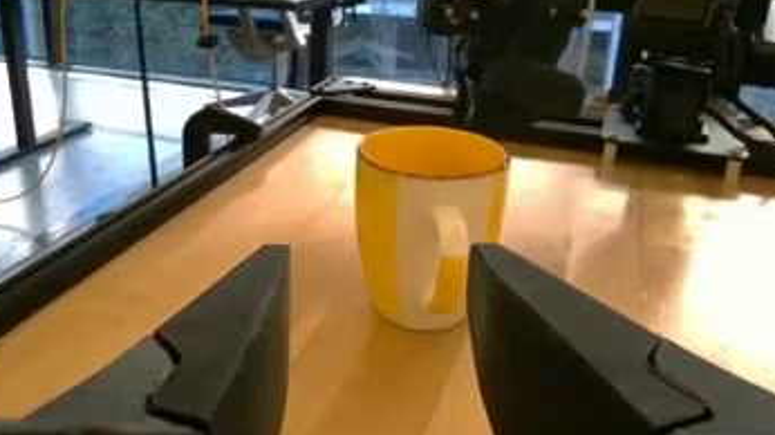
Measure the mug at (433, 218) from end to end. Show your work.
True span ≈ 12.2 cm
Opposite edges: (433, 128), (433, 330)
Apparent span = 330 - 128 = 202 px
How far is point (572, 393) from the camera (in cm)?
7.2
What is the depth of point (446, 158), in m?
0.449
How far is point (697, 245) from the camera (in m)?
0.537
